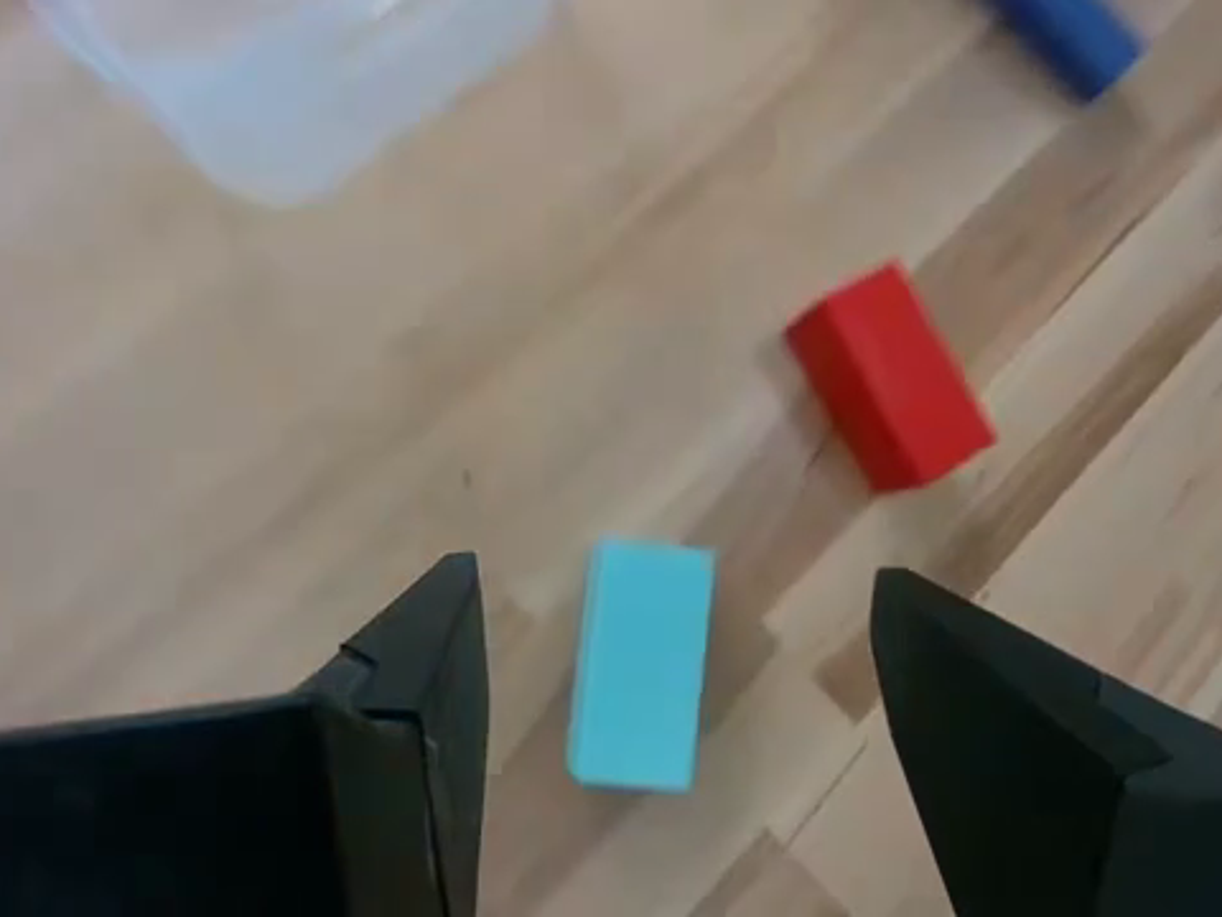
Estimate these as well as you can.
is the teal block at (x=650, y=584) thinner than 0.64 inches across
Write 1 for yes and 0 for no.
Answer: 0
real length of the teal block at (x=650, y=584)?
Answer: 2.5 inches
